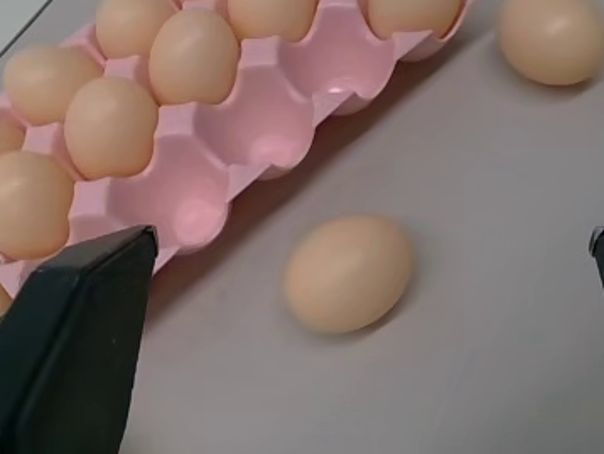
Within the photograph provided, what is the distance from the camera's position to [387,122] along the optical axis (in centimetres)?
28.1

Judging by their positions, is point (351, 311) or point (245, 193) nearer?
point (351, 311)

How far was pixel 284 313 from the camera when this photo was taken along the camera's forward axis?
0.247 m

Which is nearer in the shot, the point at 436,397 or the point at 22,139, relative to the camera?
the point at 436,397

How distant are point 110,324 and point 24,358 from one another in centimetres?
1.7

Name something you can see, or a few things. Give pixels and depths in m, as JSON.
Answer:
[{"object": "bare cups", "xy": [264, 137], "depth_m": 0.278}]

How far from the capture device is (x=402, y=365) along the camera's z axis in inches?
8.89

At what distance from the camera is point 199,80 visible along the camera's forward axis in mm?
268

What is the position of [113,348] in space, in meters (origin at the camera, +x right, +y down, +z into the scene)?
(-0.023, 0.015, 0.081)

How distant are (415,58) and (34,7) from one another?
0.725 ft

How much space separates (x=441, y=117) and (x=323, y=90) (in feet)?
0.171

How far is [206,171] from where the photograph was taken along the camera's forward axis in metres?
0.262

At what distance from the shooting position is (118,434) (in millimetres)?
84

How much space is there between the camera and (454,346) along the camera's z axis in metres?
0.224

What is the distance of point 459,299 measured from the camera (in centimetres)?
23.3

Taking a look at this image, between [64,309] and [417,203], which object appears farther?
[417,203]

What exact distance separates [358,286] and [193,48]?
4.78 inches

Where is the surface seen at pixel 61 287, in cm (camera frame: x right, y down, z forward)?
(-2.6, 0.7, 7.2)
